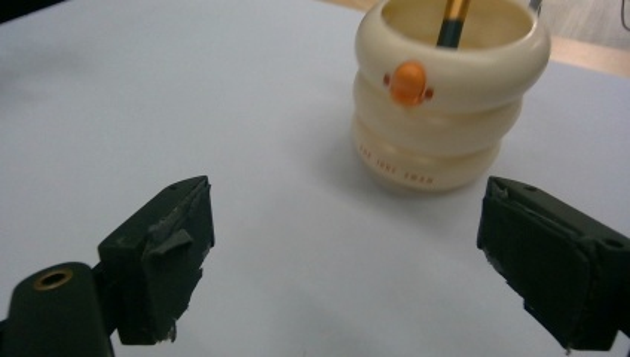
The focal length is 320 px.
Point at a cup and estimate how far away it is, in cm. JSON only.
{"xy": [439, 94], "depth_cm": 15.8}
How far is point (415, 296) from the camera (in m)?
0.18
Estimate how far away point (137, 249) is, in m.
0.06
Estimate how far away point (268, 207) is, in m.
0.22
